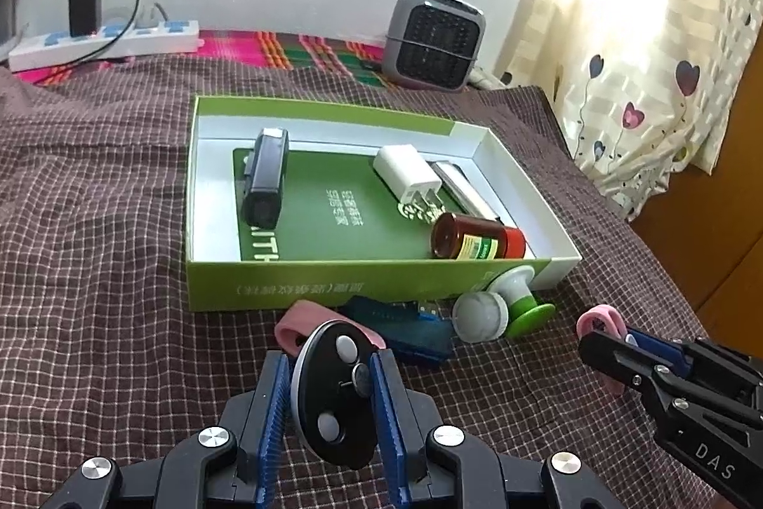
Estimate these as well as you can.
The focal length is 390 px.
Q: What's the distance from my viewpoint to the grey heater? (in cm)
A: 40.3 cm.
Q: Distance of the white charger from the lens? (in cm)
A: 25.0 cm.
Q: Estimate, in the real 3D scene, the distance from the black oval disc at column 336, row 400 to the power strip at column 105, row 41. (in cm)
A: 46.8 cm.
